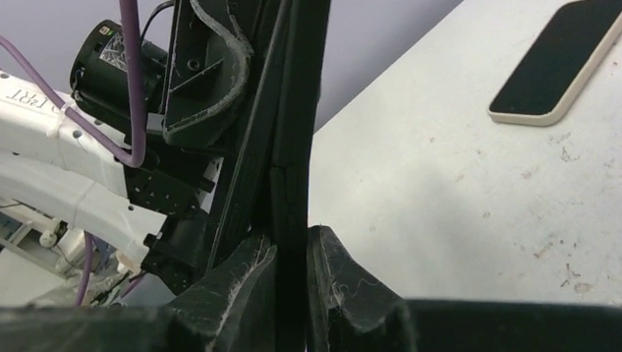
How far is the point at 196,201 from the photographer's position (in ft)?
1.163

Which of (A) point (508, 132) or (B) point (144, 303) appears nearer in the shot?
(A) point (508, 132)

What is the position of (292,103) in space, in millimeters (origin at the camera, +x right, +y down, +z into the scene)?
(-6, -21, 126)

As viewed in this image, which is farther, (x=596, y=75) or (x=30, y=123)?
(x=596, y=75)

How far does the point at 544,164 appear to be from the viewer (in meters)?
0.352

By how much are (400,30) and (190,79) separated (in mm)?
553

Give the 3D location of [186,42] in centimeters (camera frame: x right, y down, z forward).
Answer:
(-6.3, -6.7, 21.3)

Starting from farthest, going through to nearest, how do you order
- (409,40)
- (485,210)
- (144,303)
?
(144,303), (409,40), (485,210)

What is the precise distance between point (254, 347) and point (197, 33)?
181 millimetres

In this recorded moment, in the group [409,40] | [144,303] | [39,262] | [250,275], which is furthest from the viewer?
[39,262]

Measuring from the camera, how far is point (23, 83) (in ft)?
1.171

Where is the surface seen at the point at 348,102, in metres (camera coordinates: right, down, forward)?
(0.064, -0.126, 0.738)

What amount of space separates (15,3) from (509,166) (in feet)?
2.229

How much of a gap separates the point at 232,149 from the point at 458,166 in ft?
0.967

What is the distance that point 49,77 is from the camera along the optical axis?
25.43 inches

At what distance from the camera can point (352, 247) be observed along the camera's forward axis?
459 mm

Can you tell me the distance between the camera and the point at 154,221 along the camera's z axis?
0.442m

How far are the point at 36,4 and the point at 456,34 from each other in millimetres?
594

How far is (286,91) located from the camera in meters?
0.126

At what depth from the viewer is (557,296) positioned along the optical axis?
280mm

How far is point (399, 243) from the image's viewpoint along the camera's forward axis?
1.356 feet

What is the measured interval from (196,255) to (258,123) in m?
0.350

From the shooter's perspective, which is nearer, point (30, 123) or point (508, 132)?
point (30, 123)
